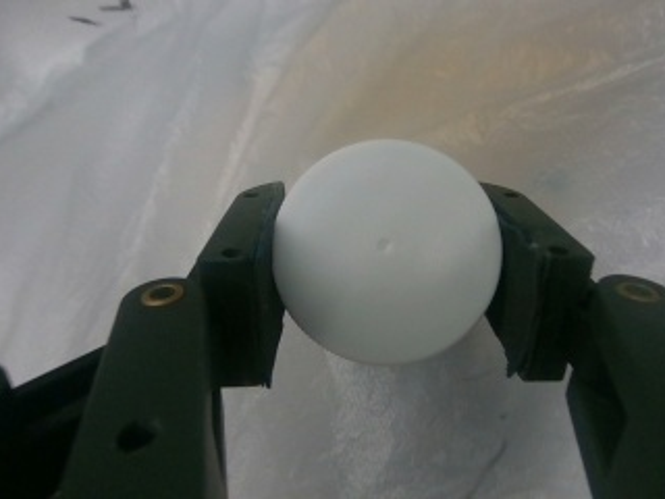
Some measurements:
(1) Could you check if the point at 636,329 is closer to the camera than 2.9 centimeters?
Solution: No
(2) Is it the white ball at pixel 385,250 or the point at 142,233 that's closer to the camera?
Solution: The white ball at pixel 385,250
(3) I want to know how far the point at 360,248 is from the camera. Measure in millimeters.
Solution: 93 millimeters
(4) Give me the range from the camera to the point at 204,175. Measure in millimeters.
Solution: 185 millimeters
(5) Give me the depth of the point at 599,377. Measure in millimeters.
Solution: 72 millimeters
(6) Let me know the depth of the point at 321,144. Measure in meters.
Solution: 0.172 meters
